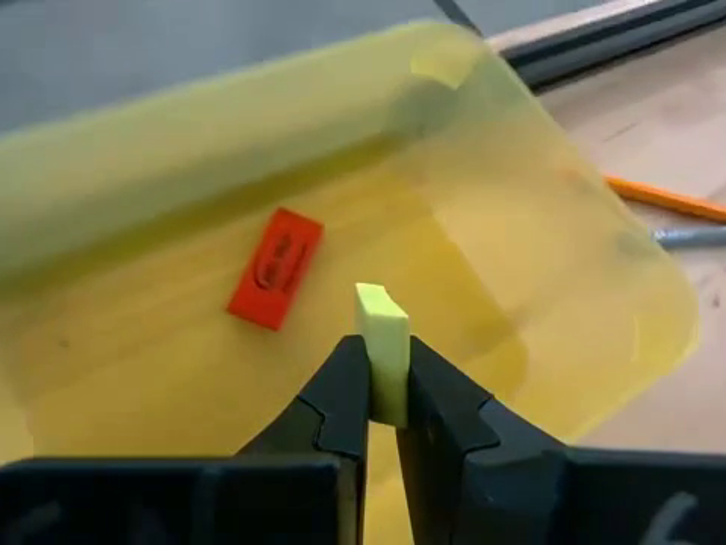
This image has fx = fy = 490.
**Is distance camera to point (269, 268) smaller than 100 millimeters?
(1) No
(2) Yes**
(1)

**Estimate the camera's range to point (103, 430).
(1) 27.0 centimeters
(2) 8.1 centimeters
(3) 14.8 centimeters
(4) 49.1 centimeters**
(3)

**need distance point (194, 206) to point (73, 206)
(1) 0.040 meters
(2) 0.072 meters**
(1)

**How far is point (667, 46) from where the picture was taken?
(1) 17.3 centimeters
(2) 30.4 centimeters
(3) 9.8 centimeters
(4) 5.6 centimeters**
(2)

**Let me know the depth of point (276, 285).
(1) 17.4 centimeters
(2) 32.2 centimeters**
(1)

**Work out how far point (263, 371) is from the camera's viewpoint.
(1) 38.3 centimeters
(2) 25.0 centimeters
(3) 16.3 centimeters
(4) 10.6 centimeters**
(3)

